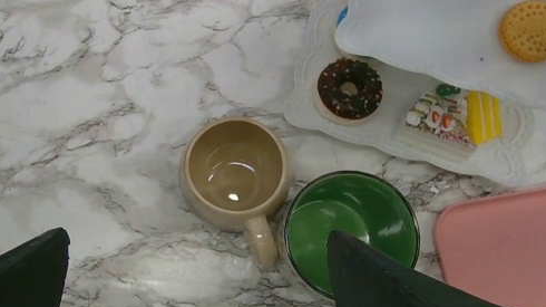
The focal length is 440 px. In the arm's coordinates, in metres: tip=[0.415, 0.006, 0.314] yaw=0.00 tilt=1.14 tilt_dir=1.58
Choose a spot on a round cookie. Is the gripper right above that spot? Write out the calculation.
Round cookie: pixel (534, 30)
Where the gripper would land: (215, 281)
Offset right in the picture: about 0.247 m
Offset up in the picture: about 0.178 m
Picture right, in the arm's axes = (cos(yaw), sin(yaw)) = (cos(0.00), sin(0.00)) = (1.000, 0.000)
Picture up, in the arm's axes = (-sin(yaw), cos(yaw)) = (0.000, 1.000)
Move = offset right * picture right + offset up * picture up = 0.247 * (1.000, 0.000) + 0.178 * (0.000, 1.000) = (0.247, 0.178) m
Target = tip + move = (0.415, 0.006) + (0.247, 0.178) = (0.662, 0.184) m
Distance to move = sqrt(0.247^2 + 0.178^2) = 0.304 m
Lined up (within 0.02 m)? 0.304 >= 0.02, so no
